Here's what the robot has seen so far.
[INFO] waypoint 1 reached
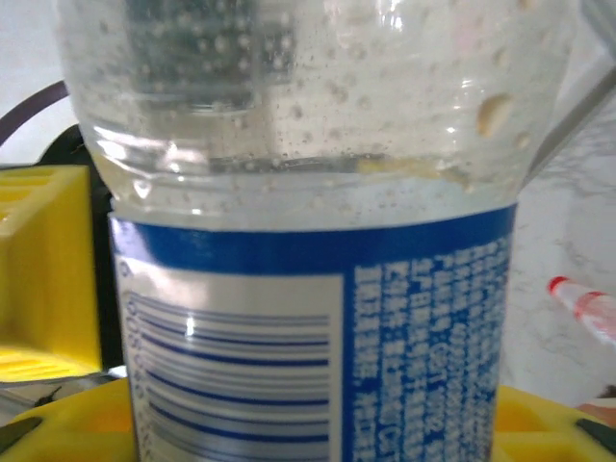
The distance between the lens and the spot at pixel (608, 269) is 48.4 centimeters.
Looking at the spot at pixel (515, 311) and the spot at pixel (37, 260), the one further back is the spot at pixel (515, 311).
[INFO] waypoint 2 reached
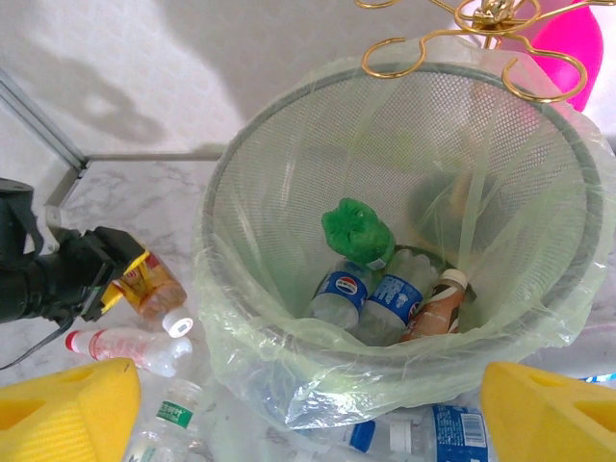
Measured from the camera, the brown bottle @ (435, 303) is 44.6 centimeters away.
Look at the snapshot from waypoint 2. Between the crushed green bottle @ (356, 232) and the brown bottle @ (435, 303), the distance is 13.9 centimeters.
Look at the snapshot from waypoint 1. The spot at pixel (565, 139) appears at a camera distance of 67.7 centimeters.
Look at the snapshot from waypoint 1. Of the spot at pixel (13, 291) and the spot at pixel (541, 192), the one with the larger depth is the spot at pixel (541, 192).
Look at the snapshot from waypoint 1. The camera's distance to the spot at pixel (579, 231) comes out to 54.6 centimeters.
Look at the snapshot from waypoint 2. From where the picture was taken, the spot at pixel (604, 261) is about 20.0 centimeters away.
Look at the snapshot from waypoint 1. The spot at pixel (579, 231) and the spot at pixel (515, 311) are 14.8 centimeters apart.
